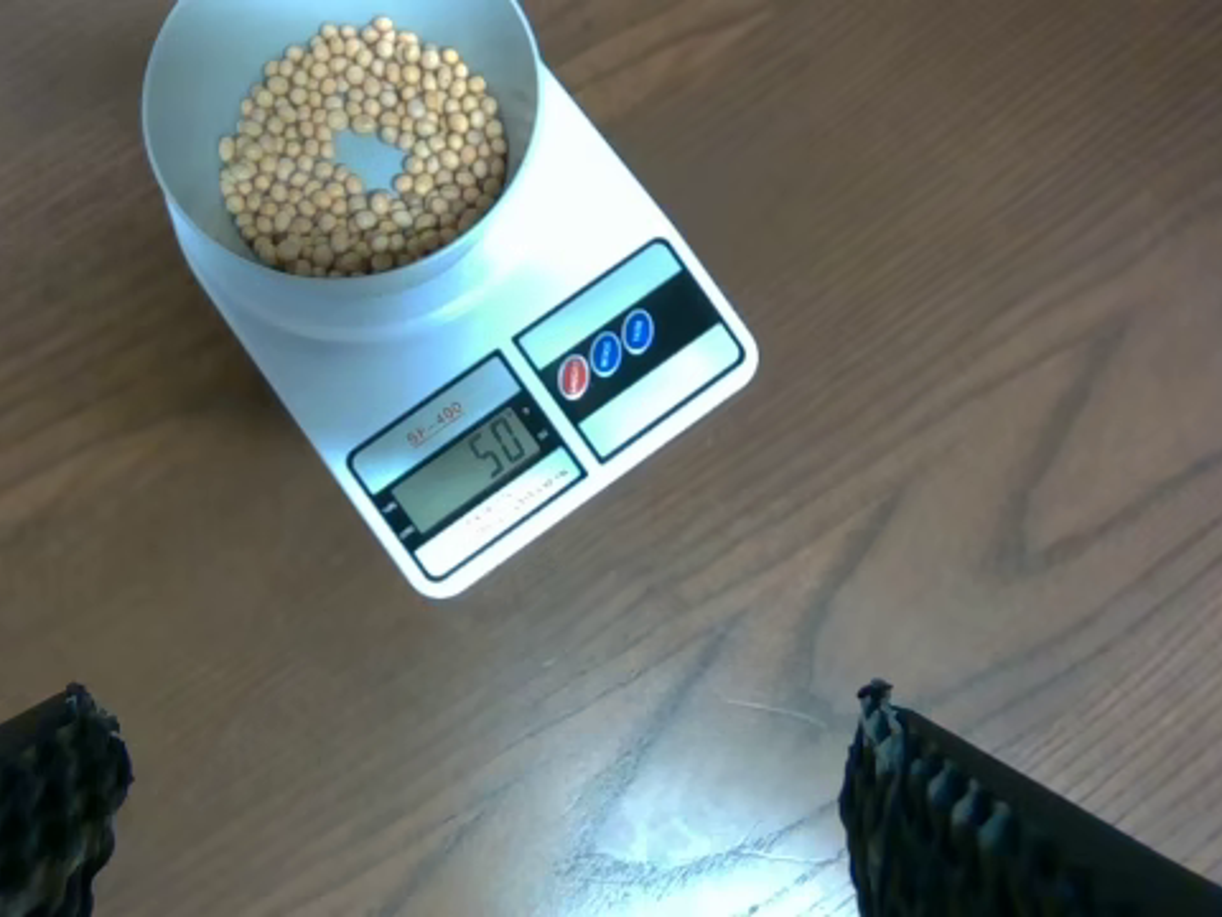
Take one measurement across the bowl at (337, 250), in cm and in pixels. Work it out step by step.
True span ≈ 11.4 cm
Edge pixels: (154, 169), (520, 169)
Apparent span = 520 − 154 = 366 px
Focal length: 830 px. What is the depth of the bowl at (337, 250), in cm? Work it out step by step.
Distance from the camera = focal length × true span / apparent span = 830 × 11.4 / 366 = 25.9 cm
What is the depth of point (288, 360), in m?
0.292
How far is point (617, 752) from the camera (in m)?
0.295
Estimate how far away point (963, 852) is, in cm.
8.0
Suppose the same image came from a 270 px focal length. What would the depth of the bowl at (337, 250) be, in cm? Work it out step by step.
Distance from the camera = focal length × true span / apparent span = 270 × 11.4 / 366 = 8.4 cm
